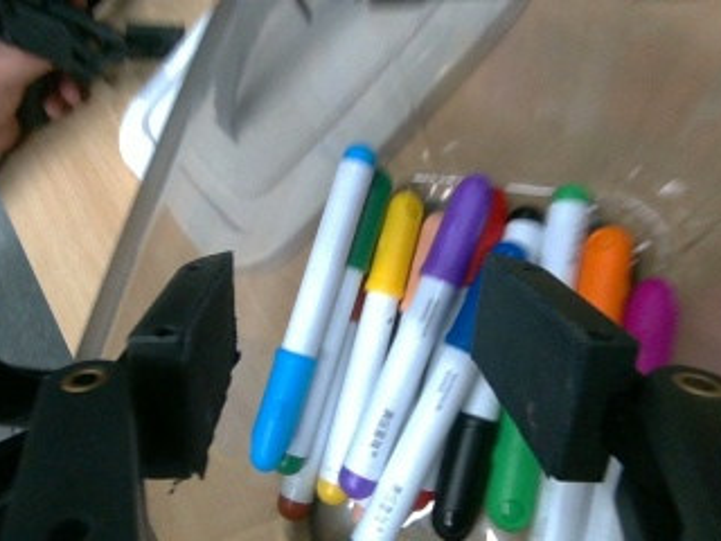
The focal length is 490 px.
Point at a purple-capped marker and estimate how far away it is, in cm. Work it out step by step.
Pixel: (465, 215)
Edge pixels: (352, 497), (483, 177)
Size in the image = √((483 − 352)² + (497 − 177)²) = 346 px
Actual size ≈ 13.6 cm
Distance = focal length × actual size ÷ size in the image = 490 × 13.6 ÷ 346 = 19.3 cm
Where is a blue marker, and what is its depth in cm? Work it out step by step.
Pixel: (294, 366)
Edge pixels: (261, 470), (362, 147)
Size in the image = √((362 − 261)² + (470 − 147)²) = 338 px
Actual size ≈ 14.0 cm
Distance = focal length × actual size ÷ size in the image = 490 × 14.0 ÷ 338 = 20.3 cm
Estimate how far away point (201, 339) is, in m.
0.080
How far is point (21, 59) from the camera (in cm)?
31.9
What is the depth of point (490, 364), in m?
0.102
